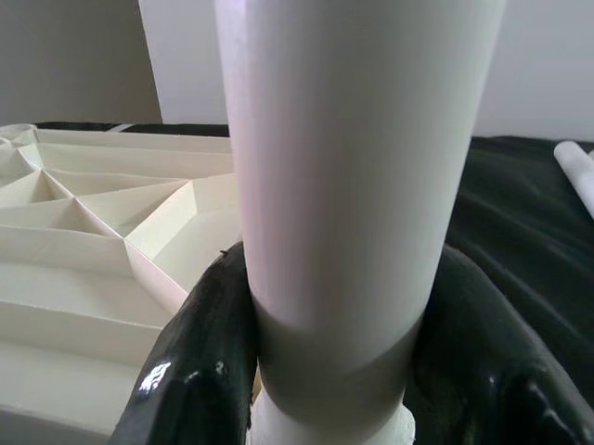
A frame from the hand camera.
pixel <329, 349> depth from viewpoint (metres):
0.063
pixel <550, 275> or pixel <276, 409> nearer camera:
pixel <276, 409>
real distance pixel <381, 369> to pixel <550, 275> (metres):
0.262
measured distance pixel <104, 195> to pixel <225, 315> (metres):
0.291
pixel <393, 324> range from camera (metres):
0.061
